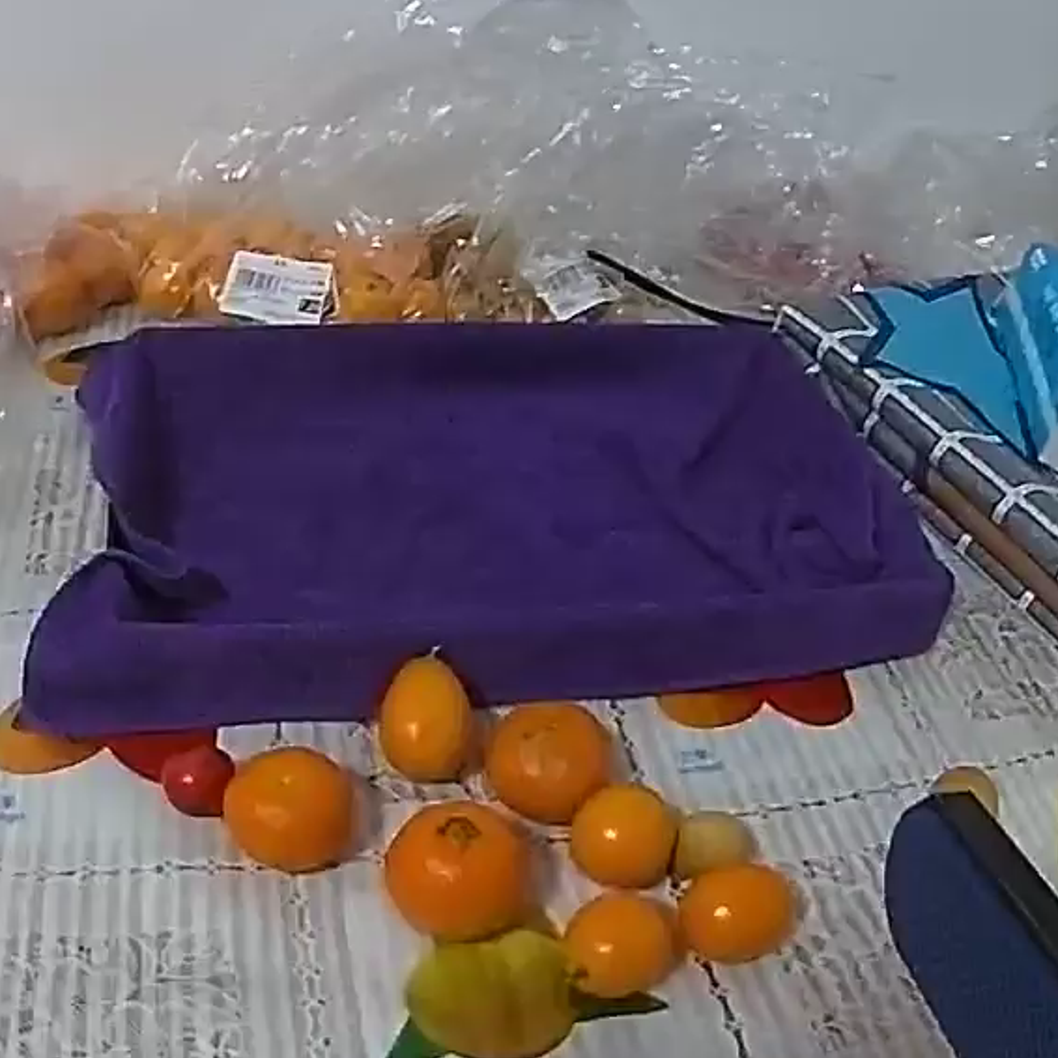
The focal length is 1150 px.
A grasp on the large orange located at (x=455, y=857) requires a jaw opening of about 0.043 meters.
